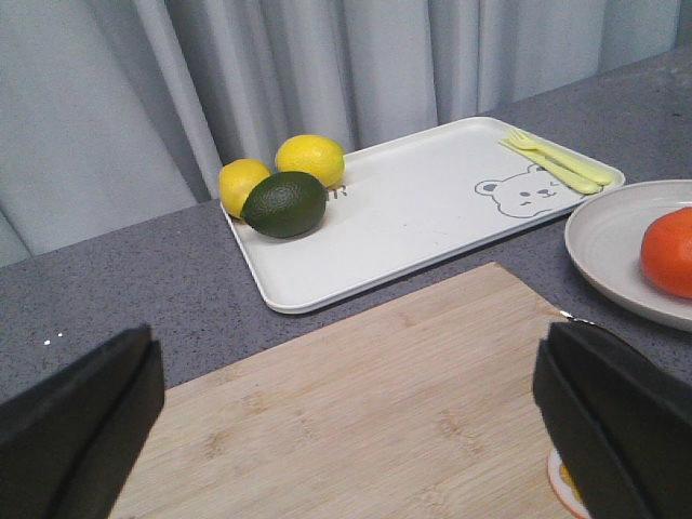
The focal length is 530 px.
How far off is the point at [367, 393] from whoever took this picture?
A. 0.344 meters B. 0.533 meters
A. 0.344 meters
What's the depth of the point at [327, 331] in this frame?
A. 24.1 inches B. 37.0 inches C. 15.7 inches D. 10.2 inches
C. 15.7 inches
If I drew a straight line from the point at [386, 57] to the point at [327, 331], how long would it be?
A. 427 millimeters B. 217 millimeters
A. 427 millimeters
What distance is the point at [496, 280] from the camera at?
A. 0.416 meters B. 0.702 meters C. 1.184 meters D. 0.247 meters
A. 0.416 meters
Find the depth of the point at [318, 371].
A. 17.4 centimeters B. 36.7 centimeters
B. 36.7 centimeters
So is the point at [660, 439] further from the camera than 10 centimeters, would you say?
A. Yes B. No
B. No
